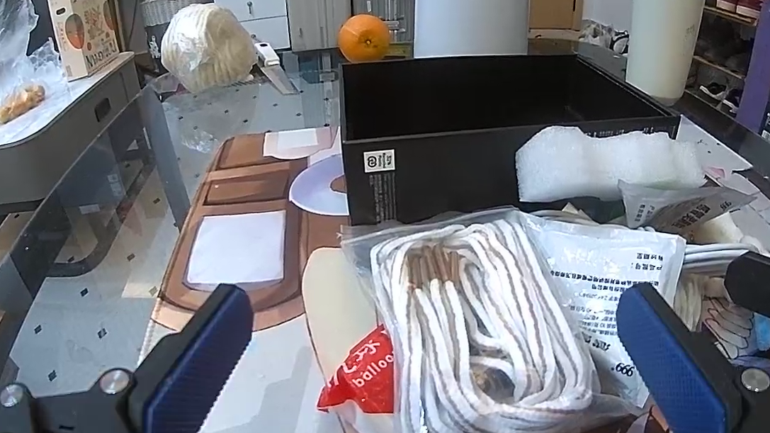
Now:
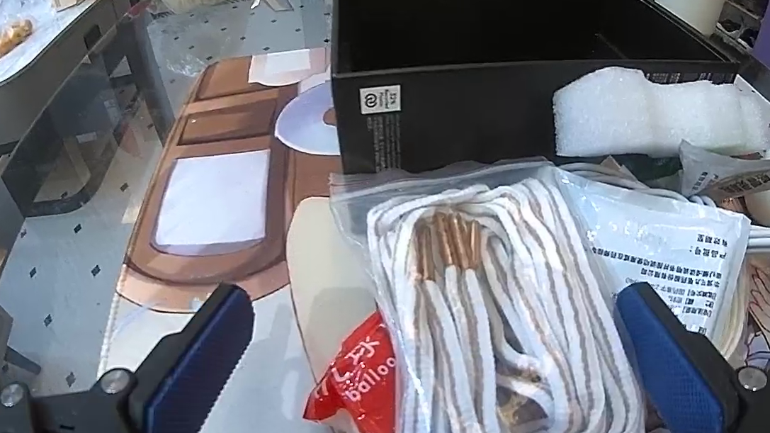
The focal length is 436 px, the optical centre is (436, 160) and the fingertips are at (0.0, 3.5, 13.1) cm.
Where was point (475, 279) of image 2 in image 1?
[453, 288]
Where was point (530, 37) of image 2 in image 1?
[506, 112]
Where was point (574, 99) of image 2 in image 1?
[530, 155]
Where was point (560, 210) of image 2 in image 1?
[521, 238]
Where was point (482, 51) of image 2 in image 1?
[465, 127]
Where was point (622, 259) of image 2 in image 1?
[575, 278]
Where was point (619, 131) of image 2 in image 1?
[563, 175]
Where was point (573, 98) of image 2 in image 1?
[528, 154]
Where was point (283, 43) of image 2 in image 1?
[287, 125]
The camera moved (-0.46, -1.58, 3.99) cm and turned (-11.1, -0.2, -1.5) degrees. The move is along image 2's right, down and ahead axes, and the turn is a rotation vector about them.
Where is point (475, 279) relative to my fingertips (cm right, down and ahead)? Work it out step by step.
Match in image 1: (453, 288)
Lens distortion: small
Corrected for the turn = (453, 288) rotated by (11.1, 0.2, 1.5) degrees = (452, 201)
Parallax in y = 201 - 279 = -78 px
Pixels from centre = 201 - 160 = 41 px
Depth = (focal length * move down - pixels from centre * move ahead) / parallax = (436 * (-1.58) - 41 * 3.99) / (-78) = (-688.88 - 163.59) / (-78) = -852.47 / (-78) = 10.9 cm
Right of the camera = (x - centre x) * depth / focal length = (475 - 436) * 10.9 / 436 = 1.0 cm
Down from the camera = (y - centre y) * depth / focal length = (279 - 160) * 10.9 / 436 = 3.0 cm
From the fingertips = (right, down, depth) - fingertips = (1.0, 3.0, 10.9) - (0.0, 3.5, 13.1) = (1.0, -0.5, -2.2) cm
Between the fingers? yes
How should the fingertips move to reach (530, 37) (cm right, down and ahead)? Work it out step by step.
Match in image 1: (506, 112)
Lens distortion: too large to triangulate
Estimated depth ≈ 26.1 cm
Right of the camera ≈ 5.8 cm
Down from the camera ≈ -7.7 cm
From the fingertips = (right, down, depth) - fingertips = (5.8, -7.7, 26.1) - (0.0, 3.5, 13.1) = (5.8, -11.2, 13.0) cm
Between the fingers? no
